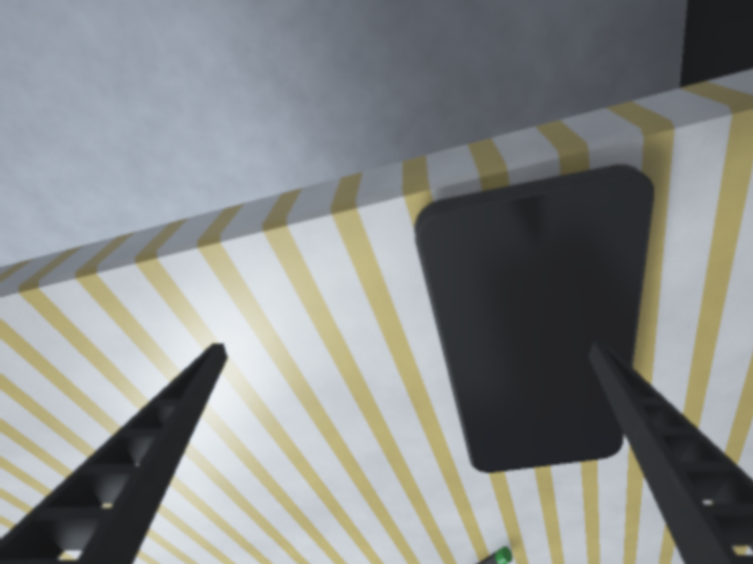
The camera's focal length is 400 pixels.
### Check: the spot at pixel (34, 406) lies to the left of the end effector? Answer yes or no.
Yes.

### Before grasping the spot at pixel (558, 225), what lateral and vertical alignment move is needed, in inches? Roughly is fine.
2 inches to the right / 1 inch up.

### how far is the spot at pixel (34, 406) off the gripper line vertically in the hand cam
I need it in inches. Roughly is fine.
3 inches down.

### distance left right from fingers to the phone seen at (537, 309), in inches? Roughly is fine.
2 inches to the right.

